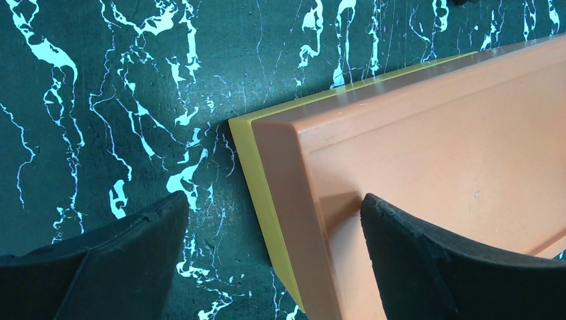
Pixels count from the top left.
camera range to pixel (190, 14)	24 centimetres.
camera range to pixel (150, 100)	24 centimetres.
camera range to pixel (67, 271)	6 centimetres.
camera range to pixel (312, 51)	28 centimetres.
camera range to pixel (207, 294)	28 centimetres.
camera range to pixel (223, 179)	27 centimetres.
